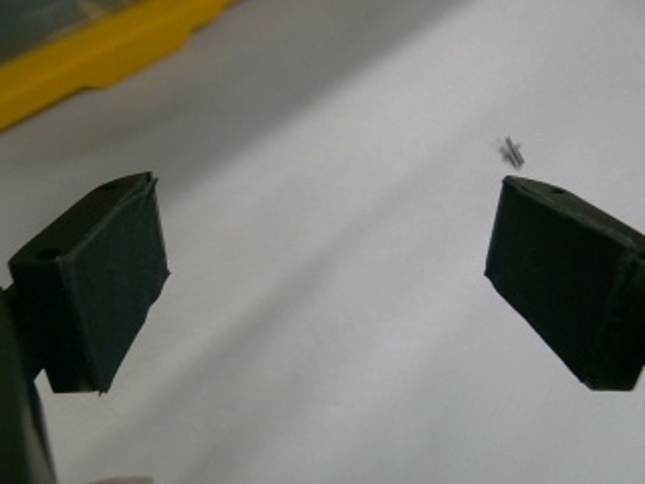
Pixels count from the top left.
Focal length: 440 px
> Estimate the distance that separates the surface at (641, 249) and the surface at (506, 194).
about 3.1 cm
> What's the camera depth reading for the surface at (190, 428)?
about 16.9 cm
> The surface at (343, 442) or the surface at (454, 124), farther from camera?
the surface at (454, 124)
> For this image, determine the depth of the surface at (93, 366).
about 7.5 cm
